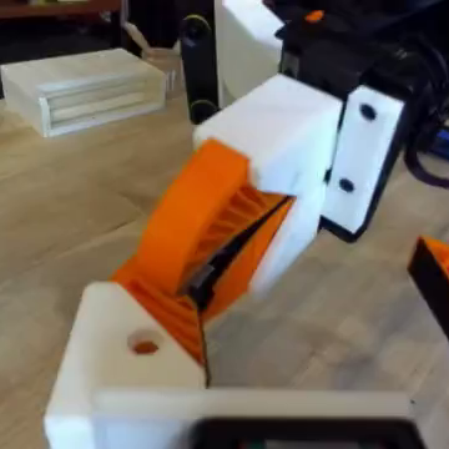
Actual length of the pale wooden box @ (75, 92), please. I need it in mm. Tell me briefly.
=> The length of the pale wooden box @ (75, 92) is about 213 millimetres.
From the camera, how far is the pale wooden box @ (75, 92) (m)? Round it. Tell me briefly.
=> In camera coordinates, the pale wooden box @ (75, 92) has a depth of 0.58 metres.
